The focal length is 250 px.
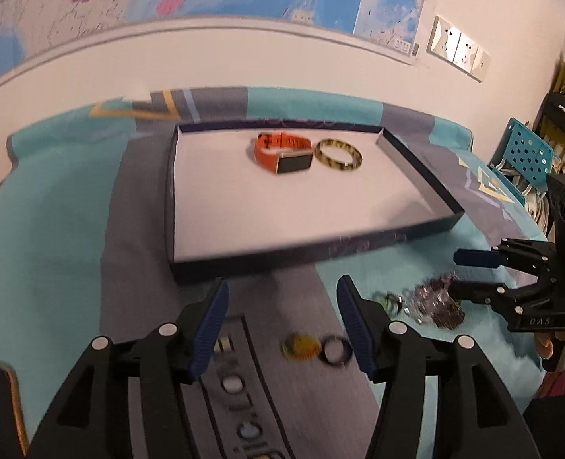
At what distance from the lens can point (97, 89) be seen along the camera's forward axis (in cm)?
23.4

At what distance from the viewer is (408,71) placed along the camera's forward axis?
353mm

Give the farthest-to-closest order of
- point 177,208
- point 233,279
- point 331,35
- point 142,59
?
point 331,35 > point 142,59 > point 177,208 > point 233,279

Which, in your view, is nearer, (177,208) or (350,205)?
(177,208)

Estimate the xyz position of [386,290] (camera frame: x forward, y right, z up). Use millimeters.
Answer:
(182, 85, -50)

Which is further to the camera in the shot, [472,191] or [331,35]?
[472,191]

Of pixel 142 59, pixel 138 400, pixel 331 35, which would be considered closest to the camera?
pixel 138 400

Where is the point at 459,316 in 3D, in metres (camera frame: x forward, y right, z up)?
(0.165, 0.157, -0.080)

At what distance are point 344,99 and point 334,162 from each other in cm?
17.5

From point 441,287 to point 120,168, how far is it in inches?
13.79

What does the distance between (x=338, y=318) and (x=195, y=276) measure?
10.3 centimetres

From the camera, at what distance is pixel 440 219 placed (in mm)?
205

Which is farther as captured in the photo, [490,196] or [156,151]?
[490,196]

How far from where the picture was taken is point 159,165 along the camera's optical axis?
0.762 feet

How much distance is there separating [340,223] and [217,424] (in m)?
0.188

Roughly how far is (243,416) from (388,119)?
0.492 meters

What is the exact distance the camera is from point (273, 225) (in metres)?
0.205

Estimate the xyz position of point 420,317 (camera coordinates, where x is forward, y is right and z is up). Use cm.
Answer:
(16.7, 11.1, -7.3)

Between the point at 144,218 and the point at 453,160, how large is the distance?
51.3cm

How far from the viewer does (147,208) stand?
0.194m

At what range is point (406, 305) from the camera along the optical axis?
6.87 inches

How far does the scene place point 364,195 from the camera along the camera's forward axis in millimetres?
255

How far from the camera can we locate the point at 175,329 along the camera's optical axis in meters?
0.074
